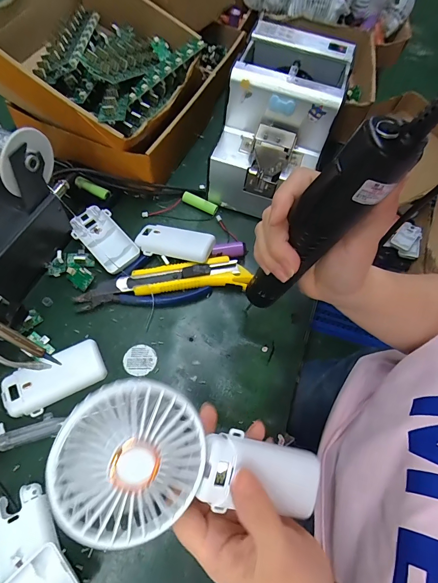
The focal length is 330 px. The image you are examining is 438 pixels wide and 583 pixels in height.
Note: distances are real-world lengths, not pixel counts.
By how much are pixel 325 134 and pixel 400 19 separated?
0.504 m

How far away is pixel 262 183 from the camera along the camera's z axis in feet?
1.273

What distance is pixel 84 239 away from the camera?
39.8cm

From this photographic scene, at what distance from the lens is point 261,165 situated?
0.377m

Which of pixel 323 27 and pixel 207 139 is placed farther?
pixel 323 27

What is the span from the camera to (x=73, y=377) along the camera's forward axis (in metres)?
0.327

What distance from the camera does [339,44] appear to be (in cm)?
38.8

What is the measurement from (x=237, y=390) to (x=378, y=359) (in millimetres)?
225

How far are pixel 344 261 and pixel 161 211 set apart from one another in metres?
0.267

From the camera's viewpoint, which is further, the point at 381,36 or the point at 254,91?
the point at 381,36

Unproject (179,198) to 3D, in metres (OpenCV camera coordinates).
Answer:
(-0.054, -0.126, 0.448)

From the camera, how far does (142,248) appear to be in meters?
0.394

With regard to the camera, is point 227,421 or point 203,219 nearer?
point 227,421

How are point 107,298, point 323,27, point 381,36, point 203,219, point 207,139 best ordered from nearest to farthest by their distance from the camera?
1. point 107,298
2. point 203,219
3. point 207,139
4. point 323,27
5. point 381,36

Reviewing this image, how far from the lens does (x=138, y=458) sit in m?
0.187

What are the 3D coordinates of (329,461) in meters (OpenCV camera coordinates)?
(0.129, 0.199, 0.387)

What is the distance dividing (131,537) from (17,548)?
0.142m

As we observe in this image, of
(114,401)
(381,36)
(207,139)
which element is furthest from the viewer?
(381,36)

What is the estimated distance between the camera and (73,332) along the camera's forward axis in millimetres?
354

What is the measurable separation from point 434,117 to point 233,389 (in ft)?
0.902

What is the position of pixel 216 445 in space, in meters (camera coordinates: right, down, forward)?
(-0.002, 0.103, 0.221)

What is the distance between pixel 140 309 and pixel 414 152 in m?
0.290

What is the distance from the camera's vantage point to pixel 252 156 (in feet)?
1.254
